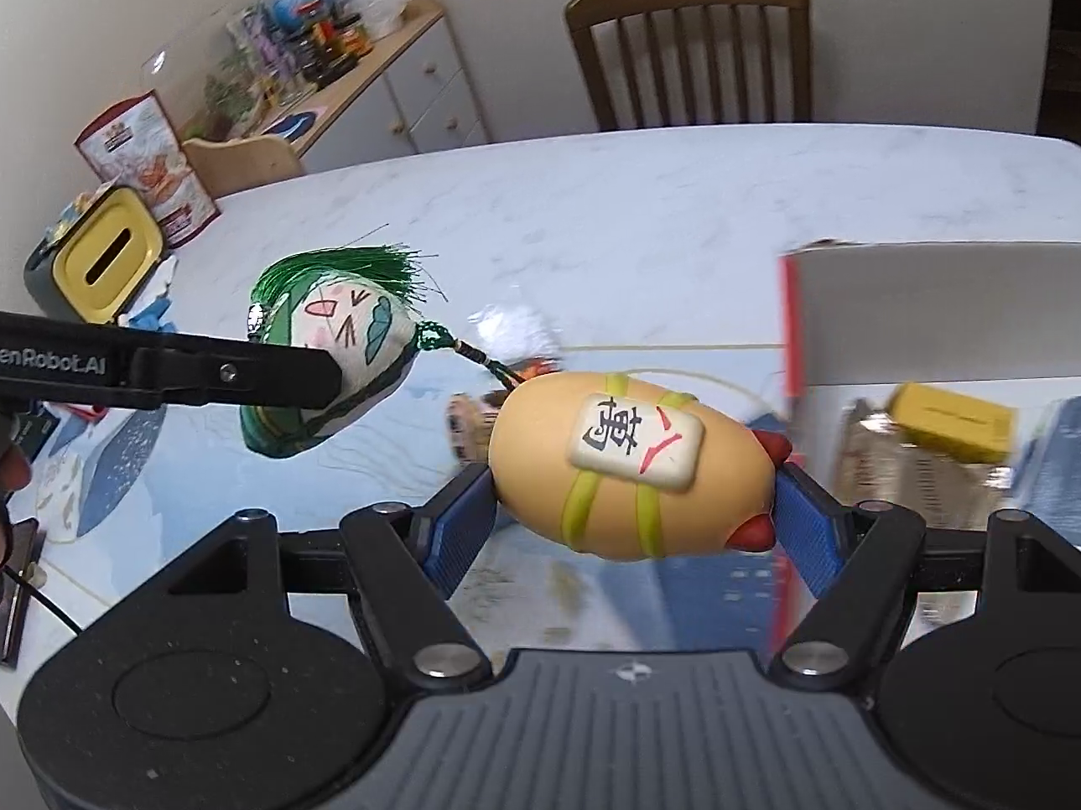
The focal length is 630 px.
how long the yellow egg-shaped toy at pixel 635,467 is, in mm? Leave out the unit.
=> 64
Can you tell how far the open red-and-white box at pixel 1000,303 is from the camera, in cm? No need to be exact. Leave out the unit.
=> 31
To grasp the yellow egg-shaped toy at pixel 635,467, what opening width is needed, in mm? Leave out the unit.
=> 41
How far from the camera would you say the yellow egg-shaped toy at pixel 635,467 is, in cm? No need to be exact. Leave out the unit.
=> 13
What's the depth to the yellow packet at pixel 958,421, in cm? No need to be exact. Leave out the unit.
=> 31
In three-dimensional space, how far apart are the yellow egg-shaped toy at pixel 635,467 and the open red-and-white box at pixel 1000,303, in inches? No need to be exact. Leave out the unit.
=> 11
